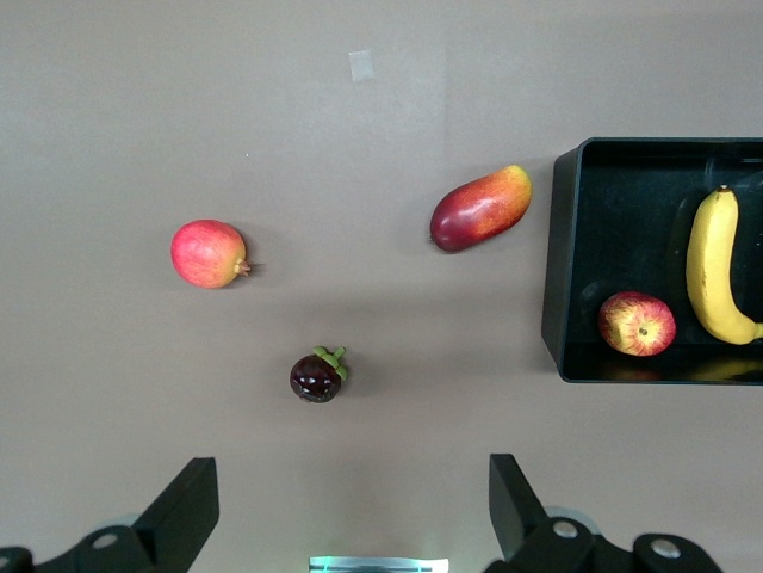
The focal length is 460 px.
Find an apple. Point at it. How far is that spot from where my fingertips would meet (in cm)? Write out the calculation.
Where the fingertips would meet: pixel (356, 466), depth ≈ 16.4 cm
Apple: pixel (637, 322), depth ≈ 49.2 cm
Ahead = object depth − fingertip depth = 49.2 − 16.4 = 32.8 cm
Right of the fingertips ≈ 28.0 cm
Down from the fingertips ≈ -2.9 cm
Straight-line distance = √(ahead² + right² + down²) = √(32.8² + 28.0² + (-2.9)²) = 43.2 cm
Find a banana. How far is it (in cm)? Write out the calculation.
Location: (713, 229)
Edges: (703, 201), (732, 343)
Size in the image = √((732 − 703)² + (343 − 201)²) = 145 px
Actual size ≈ 16.7 cm
Distance from the camera = focal length × actual size / size in the image = 460 × 16.7 / 145 = 53.0 cm
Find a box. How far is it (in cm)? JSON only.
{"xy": [626, 196], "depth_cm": 52.3}
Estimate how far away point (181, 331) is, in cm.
57.9
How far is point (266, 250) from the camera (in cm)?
55.0
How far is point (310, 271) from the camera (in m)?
0.55
